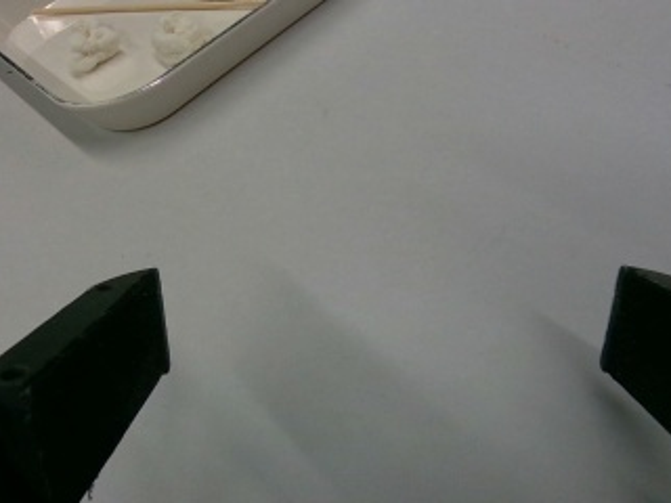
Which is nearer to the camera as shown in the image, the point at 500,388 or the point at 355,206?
the point at 500,388

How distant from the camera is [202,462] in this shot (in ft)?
0.341

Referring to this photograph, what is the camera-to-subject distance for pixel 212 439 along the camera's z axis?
0.350 feet

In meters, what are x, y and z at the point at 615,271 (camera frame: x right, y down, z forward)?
(0.070, 0.005, 0.113)

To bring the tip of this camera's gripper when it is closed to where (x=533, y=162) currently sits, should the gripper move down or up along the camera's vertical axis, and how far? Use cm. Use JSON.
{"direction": "up", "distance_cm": 3.3}

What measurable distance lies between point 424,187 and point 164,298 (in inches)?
3.26

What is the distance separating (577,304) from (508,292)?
0.016 m

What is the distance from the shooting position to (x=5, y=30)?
0.756 ft

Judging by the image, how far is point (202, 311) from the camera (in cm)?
12.6

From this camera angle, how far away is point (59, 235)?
5.97 inches

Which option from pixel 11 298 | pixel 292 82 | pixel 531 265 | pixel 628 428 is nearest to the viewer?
pixel 628 428

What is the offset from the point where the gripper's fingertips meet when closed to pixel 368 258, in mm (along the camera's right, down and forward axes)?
(-1, -4, 15)

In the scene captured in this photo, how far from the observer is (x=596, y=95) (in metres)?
0.148

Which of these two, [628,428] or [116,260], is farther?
[116,260]

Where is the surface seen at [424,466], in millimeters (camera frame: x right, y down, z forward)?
(19, 46, 96)

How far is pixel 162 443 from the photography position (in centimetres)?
10.8

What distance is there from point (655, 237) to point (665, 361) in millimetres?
58

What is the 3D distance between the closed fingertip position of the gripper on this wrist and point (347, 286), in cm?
1.4

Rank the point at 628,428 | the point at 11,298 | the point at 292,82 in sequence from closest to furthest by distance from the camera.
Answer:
the point at 628,428 < the point at 11,298 < the point at 292,82

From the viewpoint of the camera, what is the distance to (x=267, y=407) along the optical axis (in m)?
0.109

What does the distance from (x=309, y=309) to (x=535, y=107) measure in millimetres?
100

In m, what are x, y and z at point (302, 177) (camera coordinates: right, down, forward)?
(-0.010, -0.024, 0.148)

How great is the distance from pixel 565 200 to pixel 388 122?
6.2 centimetres

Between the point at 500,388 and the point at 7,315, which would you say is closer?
the point at 500,388

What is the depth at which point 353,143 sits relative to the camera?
0.153 metres

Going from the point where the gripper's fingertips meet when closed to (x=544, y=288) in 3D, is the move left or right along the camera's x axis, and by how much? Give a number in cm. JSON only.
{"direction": "right", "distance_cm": 4.2}

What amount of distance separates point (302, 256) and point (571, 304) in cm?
7.1
